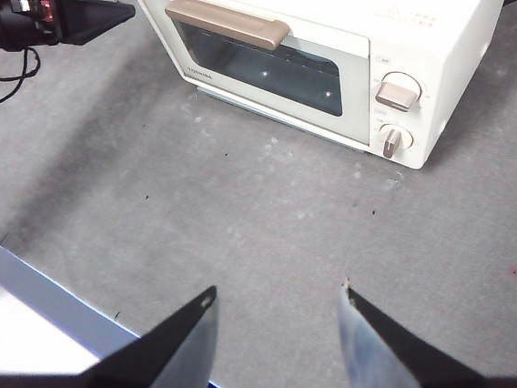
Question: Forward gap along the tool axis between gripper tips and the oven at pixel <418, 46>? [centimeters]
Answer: Approx. 23.4cm.

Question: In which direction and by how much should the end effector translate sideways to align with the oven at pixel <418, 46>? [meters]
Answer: Right by 0.109m.

